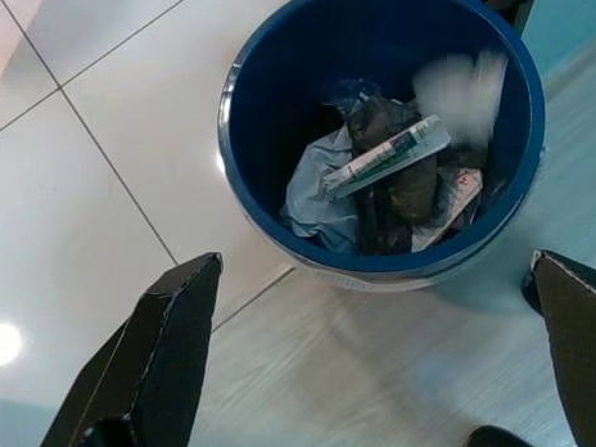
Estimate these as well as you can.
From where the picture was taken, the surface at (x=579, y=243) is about 666 mm away.
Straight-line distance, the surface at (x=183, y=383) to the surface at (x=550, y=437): 646 mm.
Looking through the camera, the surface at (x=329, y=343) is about 679 mm away.
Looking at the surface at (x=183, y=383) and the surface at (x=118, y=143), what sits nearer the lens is the surface at (x=183, y=383).
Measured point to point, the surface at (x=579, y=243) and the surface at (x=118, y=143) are 707 mm apart.
